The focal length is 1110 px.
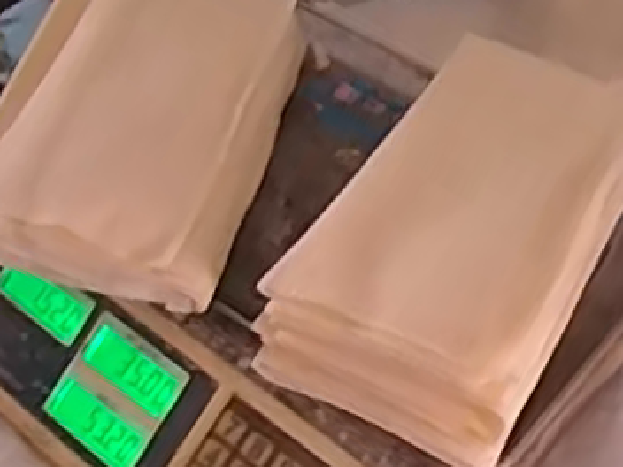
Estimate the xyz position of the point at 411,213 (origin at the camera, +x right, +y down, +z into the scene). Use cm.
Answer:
(4.7, -1.0, 52.0)

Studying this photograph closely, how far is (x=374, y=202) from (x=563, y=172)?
0.100 meters

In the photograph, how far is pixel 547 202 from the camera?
1.750 feet

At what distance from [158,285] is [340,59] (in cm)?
24.7

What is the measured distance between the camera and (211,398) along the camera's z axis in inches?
21.68

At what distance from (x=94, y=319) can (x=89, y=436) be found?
6.1 centimetres

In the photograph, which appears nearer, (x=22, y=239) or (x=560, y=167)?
(x=22, y=239)

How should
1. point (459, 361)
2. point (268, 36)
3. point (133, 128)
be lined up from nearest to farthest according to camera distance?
point (459, 361) < point (133, 128) < point (268, 36)

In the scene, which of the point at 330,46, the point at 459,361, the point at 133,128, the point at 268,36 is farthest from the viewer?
the point at 330,46

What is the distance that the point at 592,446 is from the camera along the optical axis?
0.611 metres

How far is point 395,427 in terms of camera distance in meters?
0.484

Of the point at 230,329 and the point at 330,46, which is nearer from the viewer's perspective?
the point at 230,329

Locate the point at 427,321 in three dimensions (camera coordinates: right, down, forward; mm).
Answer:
(48, 37, 467)

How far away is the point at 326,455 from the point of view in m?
0.525

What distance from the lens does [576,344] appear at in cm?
53.5

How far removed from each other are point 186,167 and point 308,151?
0.114 meters

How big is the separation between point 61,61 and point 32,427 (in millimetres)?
199

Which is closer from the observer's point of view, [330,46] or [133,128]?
[133,128]

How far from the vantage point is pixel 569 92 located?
23.80 inches

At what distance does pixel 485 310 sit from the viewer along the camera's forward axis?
1.559ft

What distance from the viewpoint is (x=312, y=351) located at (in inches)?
18.98

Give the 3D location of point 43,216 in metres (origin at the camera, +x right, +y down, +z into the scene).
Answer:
(-0.123, -0.008, 0.504)

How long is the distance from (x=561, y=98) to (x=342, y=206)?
151 millimetres
